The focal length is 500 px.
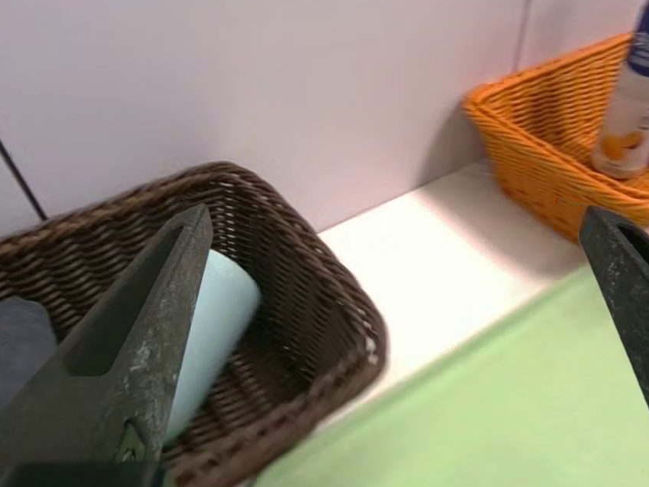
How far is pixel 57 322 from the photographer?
0.332m

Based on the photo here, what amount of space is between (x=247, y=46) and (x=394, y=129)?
15.6 centimetres

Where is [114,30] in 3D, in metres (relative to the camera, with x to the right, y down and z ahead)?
(-0.110, -0.112, 0.264)

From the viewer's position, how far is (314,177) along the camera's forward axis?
1.318ft

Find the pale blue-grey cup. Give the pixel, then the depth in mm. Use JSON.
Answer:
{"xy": [220, 321], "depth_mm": 302}

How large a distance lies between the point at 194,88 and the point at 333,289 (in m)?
0.152

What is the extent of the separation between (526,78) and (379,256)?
0.221m

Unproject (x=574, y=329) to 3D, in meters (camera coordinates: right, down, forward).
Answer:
(0.175, 0.060, 0.339)

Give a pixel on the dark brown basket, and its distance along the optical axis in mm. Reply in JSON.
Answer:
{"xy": [294, 268], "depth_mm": 300}

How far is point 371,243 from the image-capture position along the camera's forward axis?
0.423 meters

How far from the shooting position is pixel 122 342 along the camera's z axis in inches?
3.31

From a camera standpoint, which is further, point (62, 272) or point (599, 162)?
point (599, 162)

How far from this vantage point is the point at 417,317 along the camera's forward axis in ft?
1.192

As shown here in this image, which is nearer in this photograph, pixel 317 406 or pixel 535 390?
pixel 317 406

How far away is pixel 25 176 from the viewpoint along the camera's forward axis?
0.288 metres

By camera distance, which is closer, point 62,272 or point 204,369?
point 204,369

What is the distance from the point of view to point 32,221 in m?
0.307

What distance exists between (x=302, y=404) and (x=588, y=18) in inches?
18.01

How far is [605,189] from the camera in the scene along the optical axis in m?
0.325
